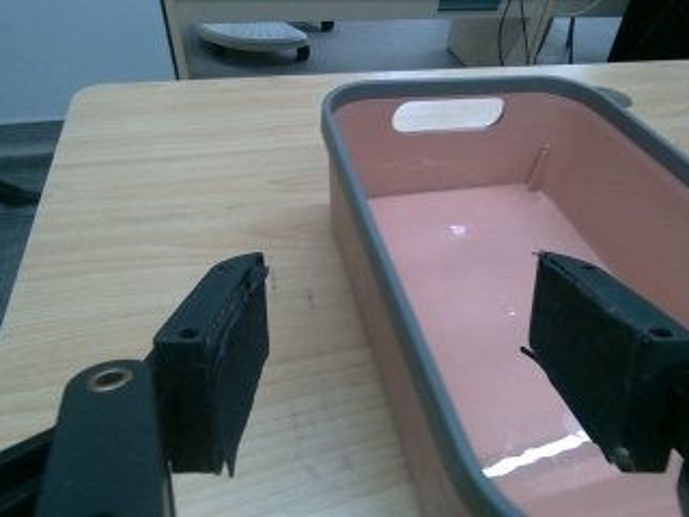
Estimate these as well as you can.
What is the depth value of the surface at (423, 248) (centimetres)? ~31.7 centimetres
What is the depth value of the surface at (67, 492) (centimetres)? ~4.8 centimetres
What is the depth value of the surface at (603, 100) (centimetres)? ~30.3 centimetres
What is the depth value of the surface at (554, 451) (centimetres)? ~22.4 centimetres
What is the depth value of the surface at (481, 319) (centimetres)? ~27.8 centimetres
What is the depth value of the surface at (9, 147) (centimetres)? ~129.1 centimetres
